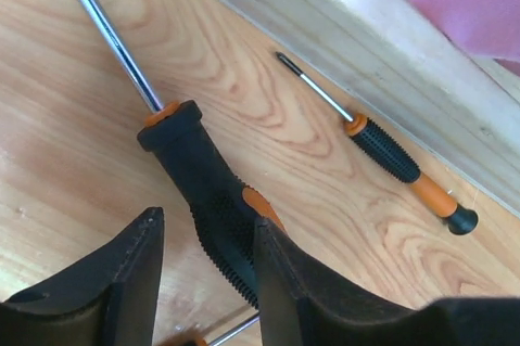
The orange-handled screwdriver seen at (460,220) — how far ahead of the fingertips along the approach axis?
That'd be 1.6 in.
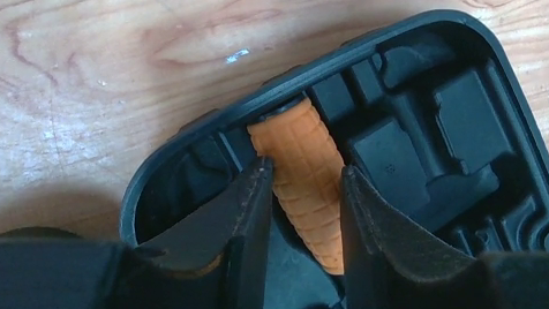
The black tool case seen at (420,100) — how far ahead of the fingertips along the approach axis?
That'd be 1.3 in.
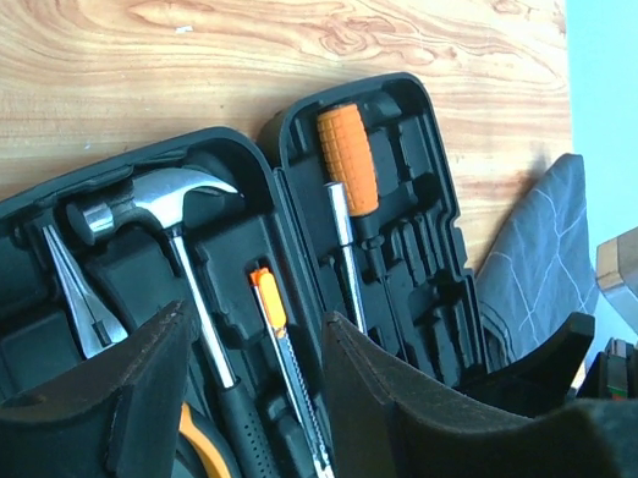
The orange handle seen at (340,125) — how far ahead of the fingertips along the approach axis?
That'd be 5.7 in.
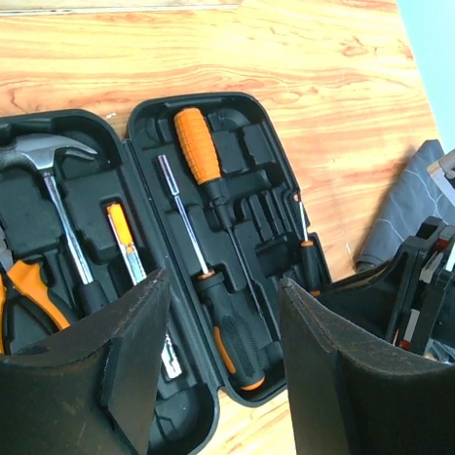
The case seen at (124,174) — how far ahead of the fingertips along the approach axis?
That'd be 4.9 in.
